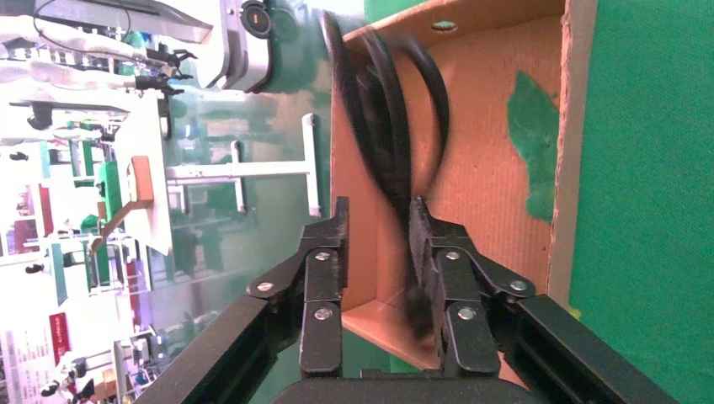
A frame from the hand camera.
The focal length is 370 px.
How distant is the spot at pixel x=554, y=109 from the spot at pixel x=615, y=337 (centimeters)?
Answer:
Approximately 15.2 centimetres.
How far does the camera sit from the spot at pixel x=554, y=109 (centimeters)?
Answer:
Approximately 24.4 centimetres.
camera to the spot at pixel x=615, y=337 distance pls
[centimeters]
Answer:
Approximately 23.0 centimetres.
